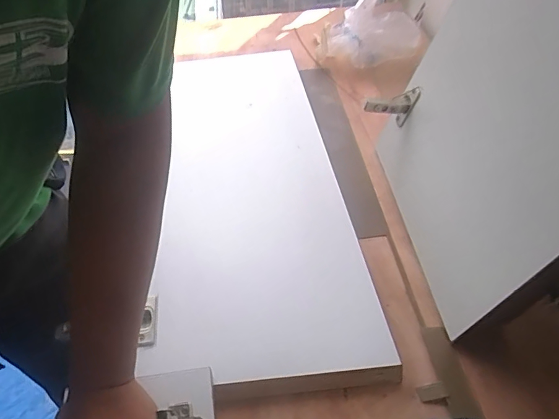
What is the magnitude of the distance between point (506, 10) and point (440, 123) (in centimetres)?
15.1

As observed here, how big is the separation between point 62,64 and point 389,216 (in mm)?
484

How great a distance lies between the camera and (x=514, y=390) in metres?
0.490

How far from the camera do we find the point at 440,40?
588mm

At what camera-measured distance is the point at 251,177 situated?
28.90 inches

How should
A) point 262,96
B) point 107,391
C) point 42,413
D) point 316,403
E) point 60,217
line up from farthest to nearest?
1. point 42,413
2. point 262,96
3. point 60,217
4. point 316,403
5. point 107,391

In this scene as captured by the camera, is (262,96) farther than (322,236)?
Yes

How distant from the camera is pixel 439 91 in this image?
22.82 inches

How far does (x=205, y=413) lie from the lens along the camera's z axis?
0.417 meters

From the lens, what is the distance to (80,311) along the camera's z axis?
14.84 inches

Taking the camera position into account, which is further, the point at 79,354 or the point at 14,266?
the point at 14,266

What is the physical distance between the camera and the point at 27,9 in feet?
0.677

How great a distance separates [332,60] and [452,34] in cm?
40.4

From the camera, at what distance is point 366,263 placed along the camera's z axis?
0.564 metres

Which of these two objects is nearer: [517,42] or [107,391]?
[107,391]

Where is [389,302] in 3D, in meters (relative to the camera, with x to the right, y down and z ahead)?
(0.130, 0.112, 0.539)

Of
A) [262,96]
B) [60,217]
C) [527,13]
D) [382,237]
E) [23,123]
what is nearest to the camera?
[23,123]

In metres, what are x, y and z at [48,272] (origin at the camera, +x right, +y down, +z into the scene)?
(-0.298, 0.081, 0.525)

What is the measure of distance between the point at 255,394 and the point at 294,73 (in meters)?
0.606

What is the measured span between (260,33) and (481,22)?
60.2 cm

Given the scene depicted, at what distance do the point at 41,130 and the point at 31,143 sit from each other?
14 mm

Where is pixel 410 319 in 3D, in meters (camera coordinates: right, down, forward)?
(0.153, 0.129, 0.532)

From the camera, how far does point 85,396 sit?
0.362m
